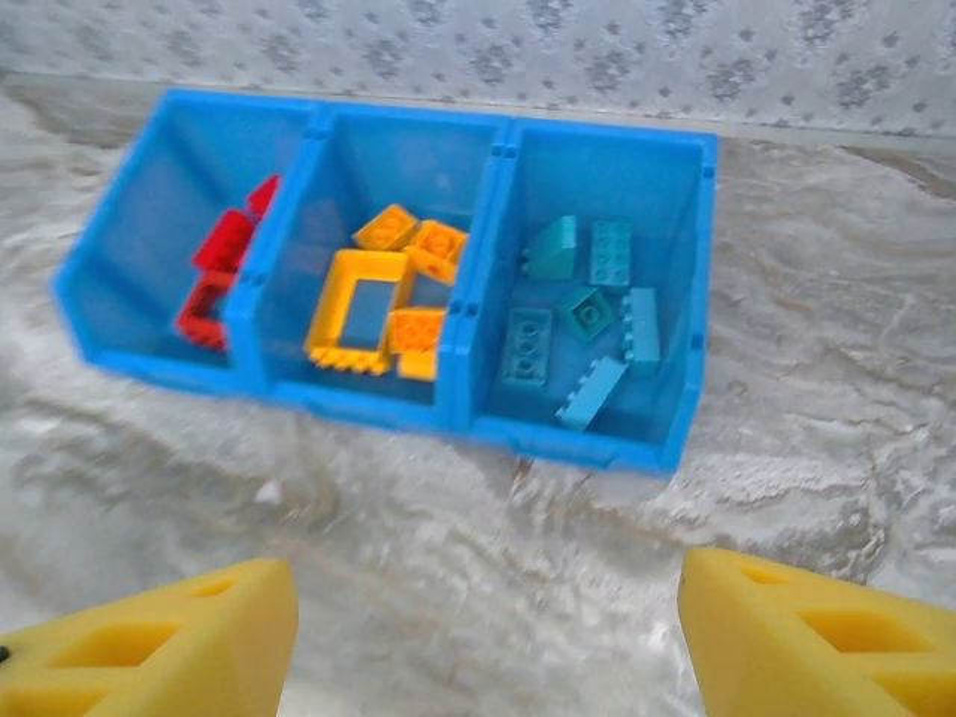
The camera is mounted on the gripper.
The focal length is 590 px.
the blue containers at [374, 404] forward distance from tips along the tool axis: 11.6 inches
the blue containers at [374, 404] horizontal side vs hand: left
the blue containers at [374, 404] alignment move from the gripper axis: left: 3.0 inches / down: 5.3 inches
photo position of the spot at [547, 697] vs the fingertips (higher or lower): lower
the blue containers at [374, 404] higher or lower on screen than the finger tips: higher
